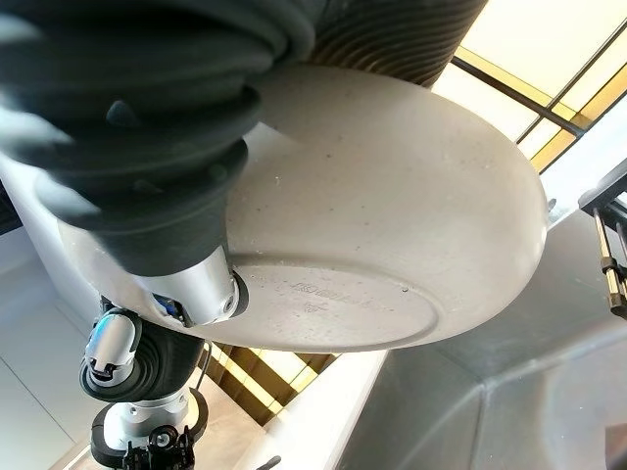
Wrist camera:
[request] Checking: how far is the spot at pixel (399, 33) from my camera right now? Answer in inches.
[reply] around 3.3 in
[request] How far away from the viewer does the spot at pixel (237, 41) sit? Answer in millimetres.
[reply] around 45 mm
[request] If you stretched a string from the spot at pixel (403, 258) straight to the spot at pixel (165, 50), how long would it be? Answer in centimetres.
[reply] around 8.6 cm
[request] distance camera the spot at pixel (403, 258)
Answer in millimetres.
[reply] around 102 mm
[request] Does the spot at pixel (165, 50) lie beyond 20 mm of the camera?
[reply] yes
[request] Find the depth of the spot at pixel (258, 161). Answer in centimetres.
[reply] around 8.6 cm
